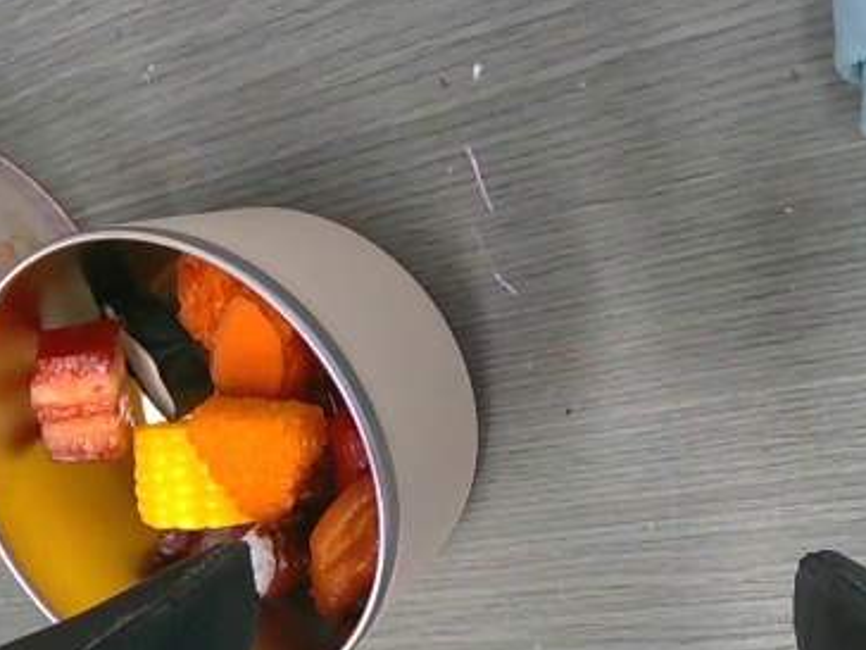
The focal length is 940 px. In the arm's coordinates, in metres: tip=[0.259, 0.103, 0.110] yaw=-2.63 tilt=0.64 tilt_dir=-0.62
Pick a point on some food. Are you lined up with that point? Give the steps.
Food: pixel (343, 541)
Where the gripper would land, going straight down: (642, 414)
Offset right in the picture ≈ -0.063 m
Offset up in the picture ≈ -0.025 m
Picture right, in the arm's axes = (cos(yaw), sin(yaw)) = (cos(-2.63), sin(-2.63)) = (-0.872, -0.490)
Picture up, in the arm's axes = (-sin(yaw), cos(yaw)) = (0.490, -0.872)
Move = offset right · picture right + offset up · picture up = -0.063 · (-0.872, -0.490) + (-0.025) · (0.490, -0.872) = (0.043, 0.053) m
New position = tip + move = (0.259, 0.103) + (0.043, 0.053) = (0.302, 0.156) m
Distance to move = √(0.043² + 0.053²) = 0.068 m
Lined up (within 0.02 m)? 0.068 ≥ 0.02, so no
